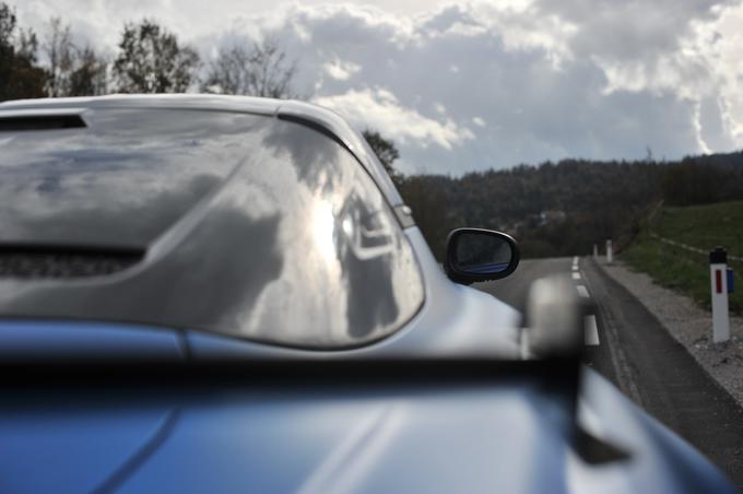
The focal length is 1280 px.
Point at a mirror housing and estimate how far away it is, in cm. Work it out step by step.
Pixel: (480, 255)
Opposite edges: (446, 257), (518, 254)
Apparent size = √((518 - 446)² + (257 - 254)²) = 72 px
Physical size ≈ 19.0 cm
Distance from the camera = focal length × physical size / apparent size = 1280 × 19.0 / 72 = 337.8 cm
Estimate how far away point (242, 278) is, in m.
2.407
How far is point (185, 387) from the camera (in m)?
2.308
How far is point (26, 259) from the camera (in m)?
2.396
